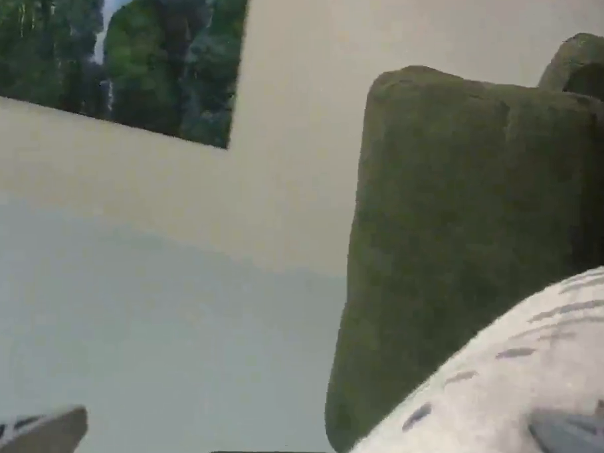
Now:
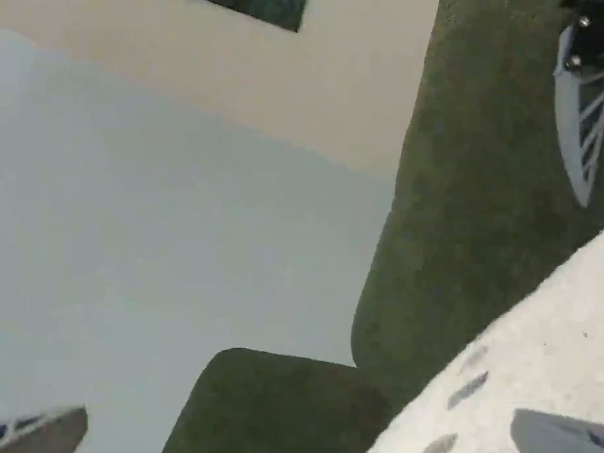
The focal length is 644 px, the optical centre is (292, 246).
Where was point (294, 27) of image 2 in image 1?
[223, 146]
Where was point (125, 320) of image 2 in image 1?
[93, 443]
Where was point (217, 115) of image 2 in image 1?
[157, 233]
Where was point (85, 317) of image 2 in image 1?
hidden
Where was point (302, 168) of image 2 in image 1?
[245, 273]
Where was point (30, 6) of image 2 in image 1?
out of view
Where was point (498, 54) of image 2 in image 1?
[418, 161]
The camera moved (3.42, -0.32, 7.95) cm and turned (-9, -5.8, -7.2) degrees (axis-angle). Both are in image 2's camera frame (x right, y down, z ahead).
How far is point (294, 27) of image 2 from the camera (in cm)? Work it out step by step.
Same point in image 1: (223, 146)
Lens distortion: small
Without the rotation = (223, 146) rotated by (9, 5.8, 7.2) degrees = (307, 36)
Parallax in x = 307 − 294 = 13 px
Pixels from centre = 307 − 292 = 15 px
Depth = (focal length × move right − pixels from centre × move ahead) / parallax = (644 × 3.42 − 15 × 7.95) / 13 = (2202.48 − 119.25) / 13 = 2083.23 / 13 = 160.2 cm
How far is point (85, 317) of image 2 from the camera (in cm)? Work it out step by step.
Same point in image 1: hidden, so can't triangulate
Estimated depth ≈ 130.8 cm
